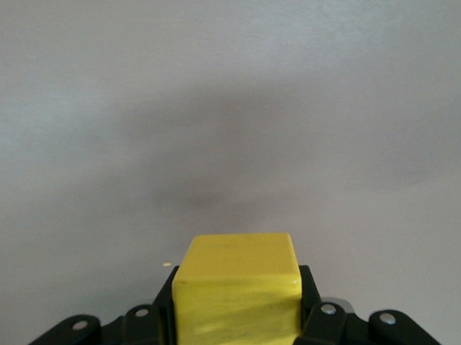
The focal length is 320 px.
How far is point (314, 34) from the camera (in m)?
0.266
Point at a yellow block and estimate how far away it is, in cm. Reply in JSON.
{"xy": [238, 282], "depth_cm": 12.2}
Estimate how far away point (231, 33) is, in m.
0.267
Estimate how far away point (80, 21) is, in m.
0.265
